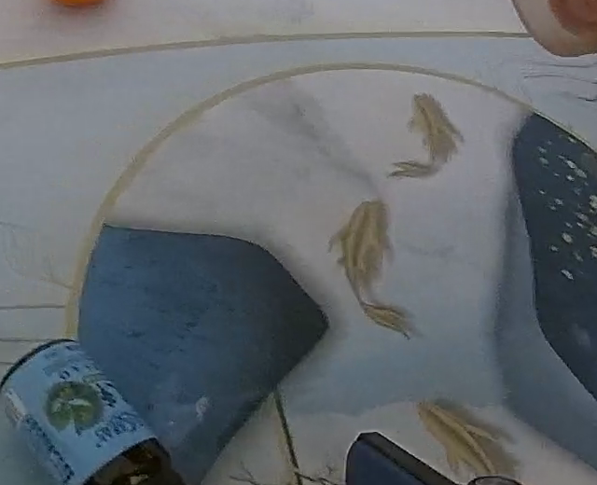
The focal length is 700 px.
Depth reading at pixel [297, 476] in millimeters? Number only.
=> 172
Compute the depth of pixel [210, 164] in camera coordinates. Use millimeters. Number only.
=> 231
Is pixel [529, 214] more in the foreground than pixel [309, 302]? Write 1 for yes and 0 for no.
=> 0
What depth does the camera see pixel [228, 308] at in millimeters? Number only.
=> 198
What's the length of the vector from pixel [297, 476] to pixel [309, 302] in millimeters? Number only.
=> 53
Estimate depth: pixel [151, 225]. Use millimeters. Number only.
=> 210
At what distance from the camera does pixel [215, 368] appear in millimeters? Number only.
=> 185
